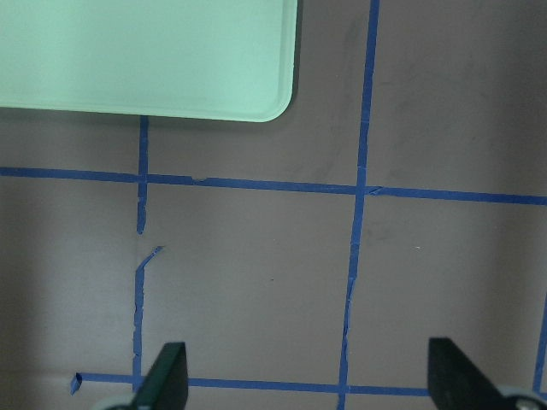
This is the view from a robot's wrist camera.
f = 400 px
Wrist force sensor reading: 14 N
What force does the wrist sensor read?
The wrist force sensor reads 14 N.

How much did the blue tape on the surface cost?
The photo can't show how much the blue tape cost, so I can't tell.

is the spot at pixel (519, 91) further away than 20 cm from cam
yes

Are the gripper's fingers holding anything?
No, the gripper's fingers aren't holding anything.

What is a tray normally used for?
A tray is normally used for holding or carrying things.

